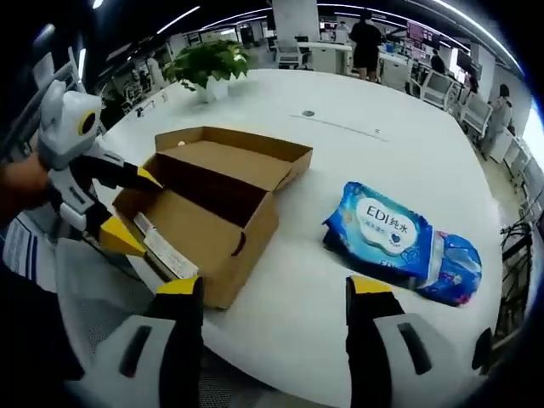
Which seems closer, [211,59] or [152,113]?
[211,59]

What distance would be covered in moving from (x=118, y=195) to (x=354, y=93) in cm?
86.4

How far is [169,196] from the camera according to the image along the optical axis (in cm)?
35.8

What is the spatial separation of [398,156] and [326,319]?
389 mm

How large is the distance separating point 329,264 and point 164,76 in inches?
34.17

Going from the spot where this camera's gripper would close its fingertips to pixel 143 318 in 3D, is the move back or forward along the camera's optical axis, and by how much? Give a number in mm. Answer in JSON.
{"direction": "back", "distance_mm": 73}

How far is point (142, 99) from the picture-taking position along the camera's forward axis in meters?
4.157

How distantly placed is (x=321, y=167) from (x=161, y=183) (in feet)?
1.188

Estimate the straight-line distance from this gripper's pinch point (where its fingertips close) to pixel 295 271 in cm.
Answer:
12.4

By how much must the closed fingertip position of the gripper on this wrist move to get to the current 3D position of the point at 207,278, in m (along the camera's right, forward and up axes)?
(-0.073, 0.025, -0.019)

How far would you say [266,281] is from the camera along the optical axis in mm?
237

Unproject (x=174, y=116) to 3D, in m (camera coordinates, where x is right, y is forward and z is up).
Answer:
(-0.455, 0.674, 0.395)

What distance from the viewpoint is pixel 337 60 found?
2.167 meters

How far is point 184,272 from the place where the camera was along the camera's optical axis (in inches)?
7.52

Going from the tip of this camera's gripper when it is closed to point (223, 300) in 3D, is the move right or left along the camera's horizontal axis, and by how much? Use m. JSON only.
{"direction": "left", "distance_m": 0.072}

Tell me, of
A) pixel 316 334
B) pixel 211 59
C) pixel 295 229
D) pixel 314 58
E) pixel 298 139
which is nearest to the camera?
pixel 316 334

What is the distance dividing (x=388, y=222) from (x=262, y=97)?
63.2cm

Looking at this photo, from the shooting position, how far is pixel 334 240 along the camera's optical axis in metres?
0.251

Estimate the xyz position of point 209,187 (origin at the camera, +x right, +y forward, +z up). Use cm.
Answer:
(-10.8, 29.4, 2.3)

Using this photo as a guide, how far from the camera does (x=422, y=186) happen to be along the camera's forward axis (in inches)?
11.48

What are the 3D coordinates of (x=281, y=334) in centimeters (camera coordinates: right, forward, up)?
(1.2, 18.9, -17.7)

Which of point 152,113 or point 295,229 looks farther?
point 152,113

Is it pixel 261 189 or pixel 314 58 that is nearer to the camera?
pixel 261 189

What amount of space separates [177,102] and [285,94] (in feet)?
2.144

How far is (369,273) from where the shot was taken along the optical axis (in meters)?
0.220

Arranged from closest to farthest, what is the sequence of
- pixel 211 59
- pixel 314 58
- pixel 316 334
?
pixel 316 334, pixel 211 59, pixel 314 58

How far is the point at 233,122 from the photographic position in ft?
1.697
